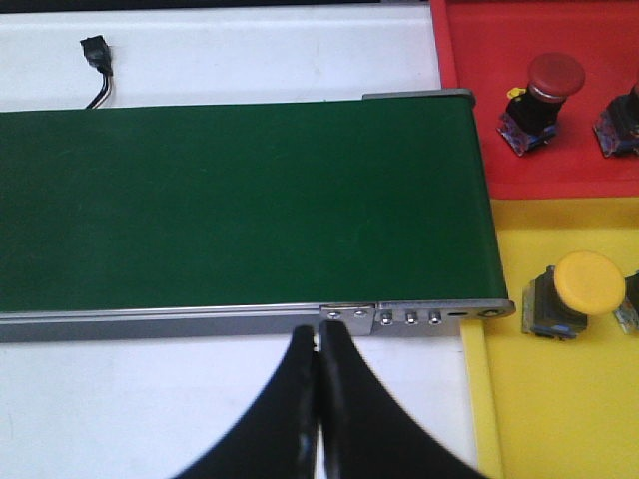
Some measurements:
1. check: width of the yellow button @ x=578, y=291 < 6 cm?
yes
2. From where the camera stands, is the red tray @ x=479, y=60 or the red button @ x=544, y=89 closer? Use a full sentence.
Weighing the red tray @ x=479, y=60 against the red button @ x=544, y=89 for camera distance, the nearer is the red button.
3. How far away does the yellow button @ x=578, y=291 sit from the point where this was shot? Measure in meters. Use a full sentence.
The yellow button @ x=578, y=291 has a depth from the camera of 0.279 m.
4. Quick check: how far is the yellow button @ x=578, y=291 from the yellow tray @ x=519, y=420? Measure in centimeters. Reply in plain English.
Straight-line distance, the yellow button @ x=578, y=291 to the yellow tray @ x=519, y=420: 9.8 cm.
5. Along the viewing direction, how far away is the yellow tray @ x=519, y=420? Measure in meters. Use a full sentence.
The yellow tray @ x=519, y=420 has a depth from the camera of 0.319 m.
